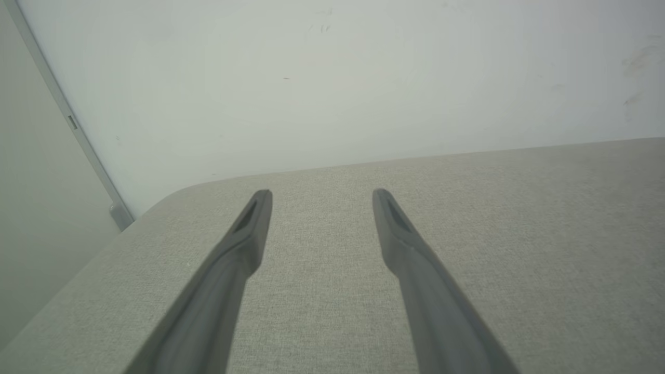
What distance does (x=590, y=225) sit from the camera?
0.863 feet

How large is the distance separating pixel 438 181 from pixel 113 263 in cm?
48.4

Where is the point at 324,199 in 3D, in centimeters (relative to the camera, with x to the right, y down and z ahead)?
(-1.2, 3.2, 38.8)

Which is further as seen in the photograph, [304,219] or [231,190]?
[231,190]

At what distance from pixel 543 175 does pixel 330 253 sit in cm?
33.1

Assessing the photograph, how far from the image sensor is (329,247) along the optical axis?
0.294 m

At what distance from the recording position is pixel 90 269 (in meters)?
0.344

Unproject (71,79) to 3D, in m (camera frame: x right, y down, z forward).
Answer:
(-0.698, -0.264, 0.639)

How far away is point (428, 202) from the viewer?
34.1 centimetres

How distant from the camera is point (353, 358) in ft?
0.633

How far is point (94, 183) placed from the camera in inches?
28.86

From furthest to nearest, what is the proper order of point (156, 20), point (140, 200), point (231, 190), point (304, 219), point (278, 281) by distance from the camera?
point (140, 200)
point (156, 20)
point (231, 190)
point (304, 219)
point (278, 281)

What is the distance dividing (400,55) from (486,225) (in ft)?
1.473

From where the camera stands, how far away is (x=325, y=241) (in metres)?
0.303

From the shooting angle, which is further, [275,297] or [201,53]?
[201,53]

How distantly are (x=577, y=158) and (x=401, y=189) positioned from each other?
298 mm

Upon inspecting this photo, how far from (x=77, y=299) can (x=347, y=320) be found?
33.2 cm

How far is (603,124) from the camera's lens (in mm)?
633

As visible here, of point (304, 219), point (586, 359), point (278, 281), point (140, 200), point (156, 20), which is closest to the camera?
point (586, 359)

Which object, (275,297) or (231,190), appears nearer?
(275,297)

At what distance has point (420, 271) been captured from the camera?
0.222ft

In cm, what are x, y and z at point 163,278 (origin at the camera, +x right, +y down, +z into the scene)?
(-19.9, 11.8, 29.2)

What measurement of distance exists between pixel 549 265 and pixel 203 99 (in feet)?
2.429
